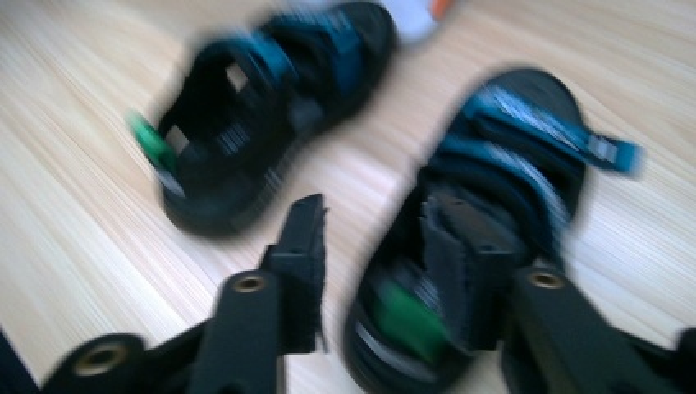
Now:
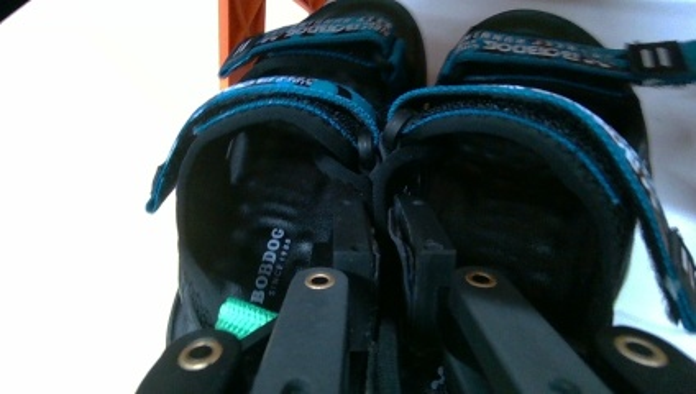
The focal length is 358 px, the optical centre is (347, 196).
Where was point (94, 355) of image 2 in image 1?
[134, 34]
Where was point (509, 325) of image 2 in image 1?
on the gripper
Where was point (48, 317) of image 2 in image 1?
[113, 18]
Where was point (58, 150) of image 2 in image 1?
out of view
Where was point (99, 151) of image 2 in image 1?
out of view
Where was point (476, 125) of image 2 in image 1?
moved
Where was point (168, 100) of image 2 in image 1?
out of view
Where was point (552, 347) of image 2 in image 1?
on the gripper
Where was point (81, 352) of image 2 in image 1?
[128, 33]
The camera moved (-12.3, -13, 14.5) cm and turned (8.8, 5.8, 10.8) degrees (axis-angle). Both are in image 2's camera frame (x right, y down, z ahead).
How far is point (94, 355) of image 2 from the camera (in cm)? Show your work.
Same point in image 1: (134, 34)
Lens distortion: small
Corrected for the turn = (134, 34) rotated by (-8.8, -5.8, -10.8) degrees = (71, 133)
Disparity in y = 133 − 355 = -222 px
Pixels from centre = 133 − 196 = -63 px
Depth = (focal length × move down − pixels from centre × move ahead) ÷ disparity = (358 × (-13) − (-63) × 14.5) ÷ (-222) = (-4654 − (-913.5)) ÷ (-222) = -3740.5 ÷ (-222) = 16.8 cm
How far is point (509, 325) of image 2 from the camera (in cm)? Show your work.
Same point in image 1: it moves with the camera, so can't triangulate
Depth ≈ 5.7 cm
